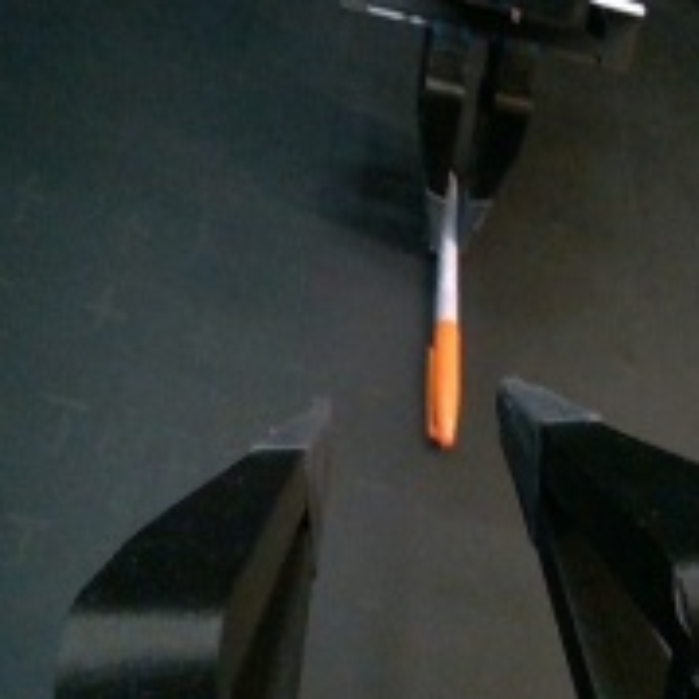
Q: How much distance lies between the spot at pixel column 13, row 552 and the pen at column 447, row 314, point to point, in m?
A: 0.225 m.
Q: Estimate depth: the pen at column 447, row 314. Use m.
A: 0.345 m.
Q: what is distance of the spot at pixel column 33, row 572 to the camera
Use m.
A: 0.269 m.
Q: Tell me the distance from the viewpoint to the spot at pixel column 486, row 552. Use m.
A: 0.310 m.
